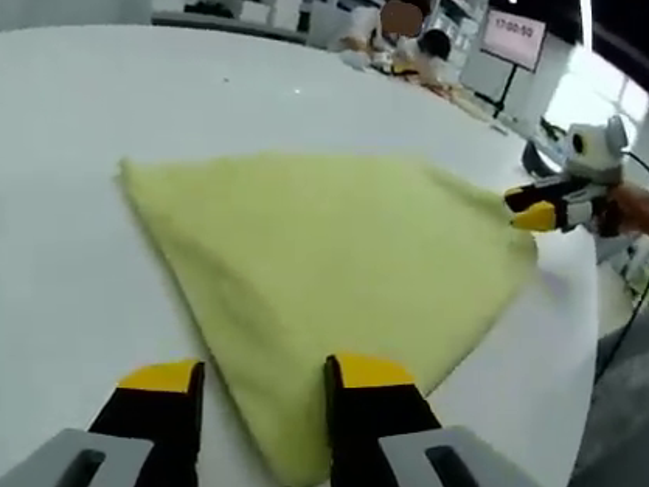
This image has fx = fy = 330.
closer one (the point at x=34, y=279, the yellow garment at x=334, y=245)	point at x=34, y=279
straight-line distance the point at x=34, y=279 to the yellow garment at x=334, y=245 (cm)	17.8
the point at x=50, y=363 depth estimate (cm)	9.3
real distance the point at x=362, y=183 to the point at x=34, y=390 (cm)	28.4
